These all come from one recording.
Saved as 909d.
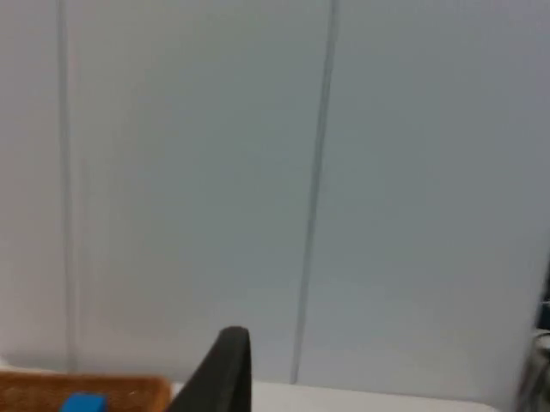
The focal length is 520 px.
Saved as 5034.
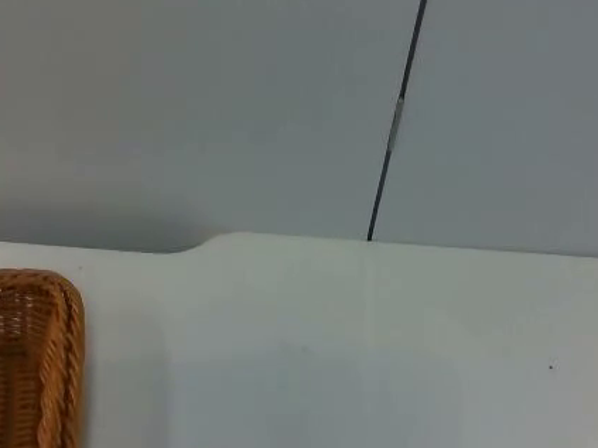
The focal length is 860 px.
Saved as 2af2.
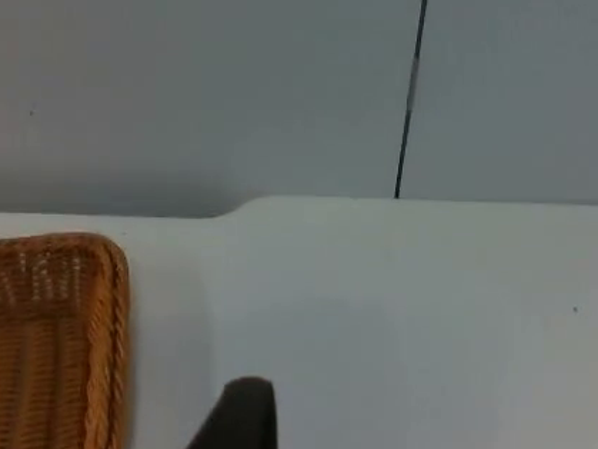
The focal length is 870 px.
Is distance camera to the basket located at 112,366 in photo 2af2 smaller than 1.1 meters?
yep
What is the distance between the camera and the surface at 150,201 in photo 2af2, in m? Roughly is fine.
0.75 meters
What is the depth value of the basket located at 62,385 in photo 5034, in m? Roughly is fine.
0.51 meters
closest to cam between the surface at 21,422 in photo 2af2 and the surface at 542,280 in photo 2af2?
the surface at 21,422 in photo 2af2
